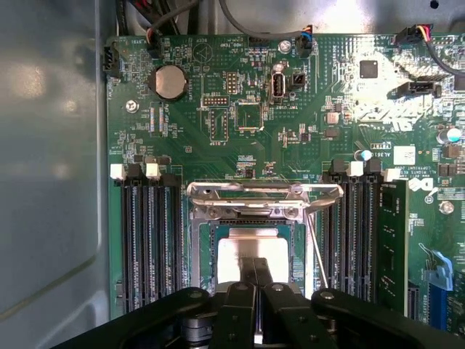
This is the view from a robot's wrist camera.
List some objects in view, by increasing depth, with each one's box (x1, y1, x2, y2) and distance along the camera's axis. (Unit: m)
1. silver screw: [320, 292, 334, 300], 0.102 m
2. black RAM slot: [367, 183, 380, 303], 0.172 m
3. silver screw: [207, 208, 219, 219], 0.173 m
4. black RAM slot: [354, 183, 368, 298], 0.173 m
5. black RAM slot: [338, 183, 350, 292], 0.174 m
6. black RAM slot: [345, 183, 357, 295], 0.174 m
7. silver screw: [278, 40, 292, 54], 0.174 m
8. black square chip: [360, 60, 378, 79], 0.175 m
9. silver screw: [439, 201, 454, 214], 0.176 m
10. black RAM slot: [322, 207, 334, 288], 0.176 m
11. black RAM slot: [132, 184, 144, 309], 0.177 m
12. black RAM slot: [170, 186, 182, 292], 0.177 m
13. black RAM slot: [121, 186, 134, 313], 0.177 m
14. green circuit motherboard: [106, 35, 465, 335], 0.178 m
15. silver screw: [126, 100, 139, 113], 0.178 m
16. black RAM slot: [153, 184, 168, 299], 0.178 m

